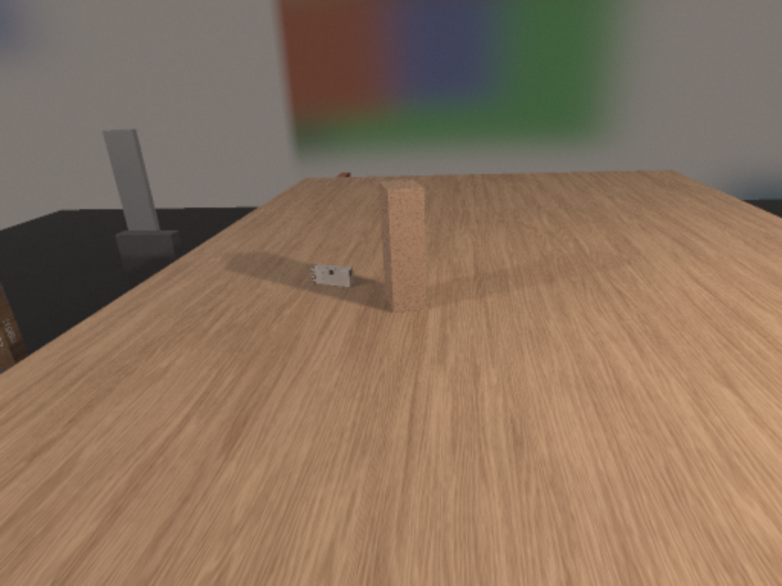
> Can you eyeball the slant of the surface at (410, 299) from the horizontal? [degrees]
About 90°
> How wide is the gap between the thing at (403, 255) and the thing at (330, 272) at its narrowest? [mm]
About 58mm
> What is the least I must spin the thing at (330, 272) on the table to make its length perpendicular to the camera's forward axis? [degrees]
About 21°
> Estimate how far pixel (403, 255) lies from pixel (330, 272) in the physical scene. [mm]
About 151mm
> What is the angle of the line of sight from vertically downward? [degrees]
About 67°
